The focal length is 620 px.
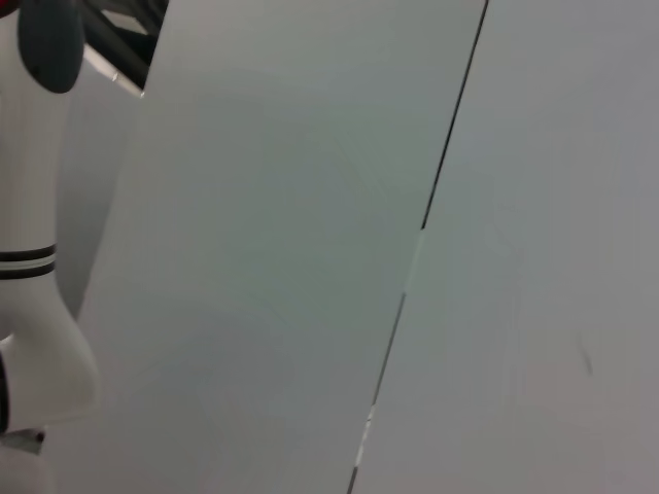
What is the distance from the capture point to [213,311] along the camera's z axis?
0.841 metres

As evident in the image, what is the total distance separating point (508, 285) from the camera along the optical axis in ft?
2.634

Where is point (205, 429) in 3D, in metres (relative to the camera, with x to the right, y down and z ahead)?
(-0.174, 0.241, 0.833)

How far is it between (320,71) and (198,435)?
51.5cm

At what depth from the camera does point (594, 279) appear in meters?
0.793

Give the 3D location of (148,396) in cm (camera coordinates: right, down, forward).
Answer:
(-25.2, 19.9, 84.3)

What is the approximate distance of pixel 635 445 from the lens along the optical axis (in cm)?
77.9

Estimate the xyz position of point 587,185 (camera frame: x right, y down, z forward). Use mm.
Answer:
(319, -80, 800)

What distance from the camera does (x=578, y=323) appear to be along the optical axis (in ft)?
2.599

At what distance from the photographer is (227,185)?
2.790 feet

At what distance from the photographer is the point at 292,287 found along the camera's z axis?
832 mm

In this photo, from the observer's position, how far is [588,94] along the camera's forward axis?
80.6 centimetres

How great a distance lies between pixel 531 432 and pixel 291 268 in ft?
1.217

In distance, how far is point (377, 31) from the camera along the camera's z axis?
2.758 ft

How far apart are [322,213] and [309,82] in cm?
17.9

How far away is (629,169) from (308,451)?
1.795 ft

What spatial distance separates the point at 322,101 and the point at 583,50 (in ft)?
1.121

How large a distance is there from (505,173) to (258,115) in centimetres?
33.7
